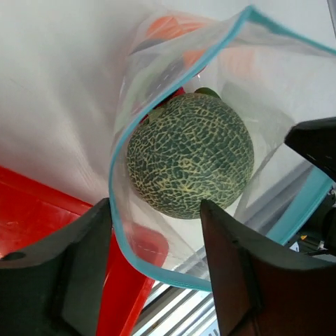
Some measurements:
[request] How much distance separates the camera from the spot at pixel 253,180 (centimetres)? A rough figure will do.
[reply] Roughly 46 centimetres
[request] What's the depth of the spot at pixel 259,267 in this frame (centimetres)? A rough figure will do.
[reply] Roughly 7 centimetres
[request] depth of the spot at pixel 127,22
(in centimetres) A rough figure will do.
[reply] Roughly 34 centimetres
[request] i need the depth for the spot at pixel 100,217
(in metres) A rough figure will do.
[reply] Roughly 0.12 metres
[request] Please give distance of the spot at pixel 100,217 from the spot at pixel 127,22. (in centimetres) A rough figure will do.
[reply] Roughly 30 centimetres
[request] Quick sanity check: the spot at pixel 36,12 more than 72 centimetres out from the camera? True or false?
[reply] False
